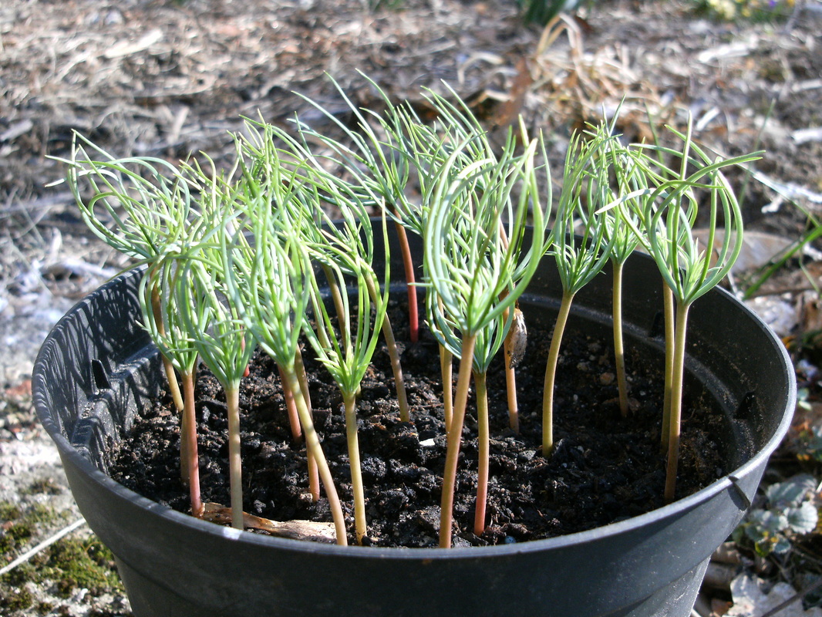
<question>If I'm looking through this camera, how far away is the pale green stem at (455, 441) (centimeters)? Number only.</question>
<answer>24.4</answer>
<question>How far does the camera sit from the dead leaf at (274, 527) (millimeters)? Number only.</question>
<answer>273</answer>
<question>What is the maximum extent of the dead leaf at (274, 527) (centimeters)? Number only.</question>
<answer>3.4</answer>
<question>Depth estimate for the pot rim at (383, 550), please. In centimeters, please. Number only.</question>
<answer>22.1</answer>
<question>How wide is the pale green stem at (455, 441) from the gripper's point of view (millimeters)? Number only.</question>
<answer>3</answer>
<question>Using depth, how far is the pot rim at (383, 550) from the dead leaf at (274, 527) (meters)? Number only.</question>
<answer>0.060</answer>
